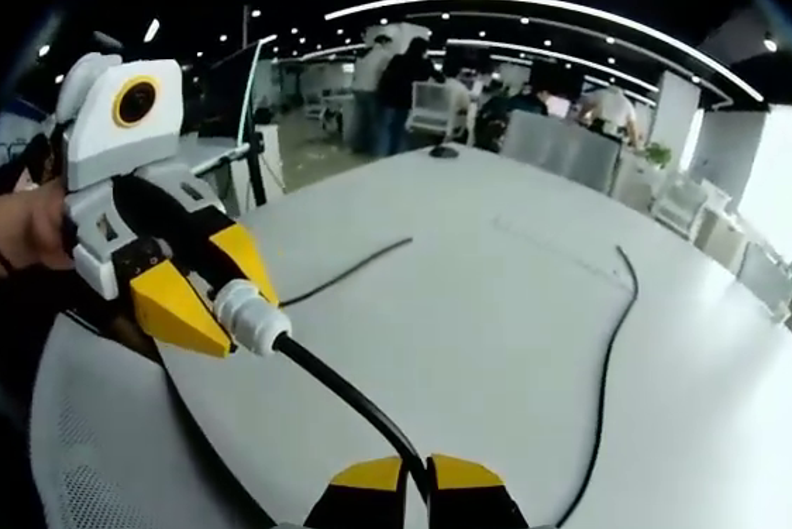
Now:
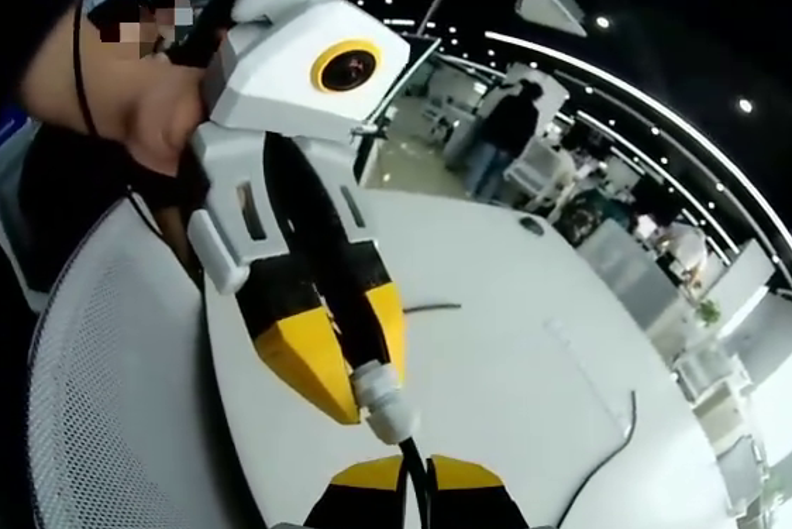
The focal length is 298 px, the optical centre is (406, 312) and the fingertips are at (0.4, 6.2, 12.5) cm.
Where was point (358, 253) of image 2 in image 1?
[200, 217]
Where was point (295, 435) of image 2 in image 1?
[281, 436]
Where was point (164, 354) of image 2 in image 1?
[146, 428]
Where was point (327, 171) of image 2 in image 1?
[165, 179]
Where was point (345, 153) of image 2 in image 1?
[178, 161]
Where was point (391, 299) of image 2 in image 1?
[237, 236]
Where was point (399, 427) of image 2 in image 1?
[259, 324]
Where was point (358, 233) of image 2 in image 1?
[197, 204]
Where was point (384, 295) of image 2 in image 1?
[229, 235]
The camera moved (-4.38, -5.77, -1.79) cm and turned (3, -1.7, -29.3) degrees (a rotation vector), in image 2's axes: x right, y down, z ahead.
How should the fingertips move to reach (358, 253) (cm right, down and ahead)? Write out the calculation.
Same point in image 1: (200, 217)
Lens distortion: too large to triangulate
Depth ≈ 13.2 cm
Right of the camera = (x − centre x) × depth ÷ focal length = (358 − 406) × 13.2 ÷ 298 = -2.1 cm
Down from the camera = (y − centre y) × depth ÷ focal length = (253 − 312) × 13.2 ÷ 298 = -2.6 cm
From the fingertips = (right, down, depth) − fingertips = (-2.1, -2.6, 13.2) − (0.4, 6.2, 12.5) = (-2.5, -8.8, 0.7) cm
Is that point where the fingertips would close? no
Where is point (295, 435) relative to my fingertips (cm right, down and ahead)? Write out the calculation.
Same point in image 1: (281, 436)
Lens distortion: too large to triangulate
Depth ≈ 25.7 cm
Right of the camera ≈ -10.8 cm
Down from the camera ≈ 11.9 cm
From the fingertips = (right, down, depth) − fingertips = (-10.8, 11.9, 25.7) − (0.4, 6.2, 12.5) = (-11.2, 5.7, 13.2) cm
Is that point where the fingertips would close? no
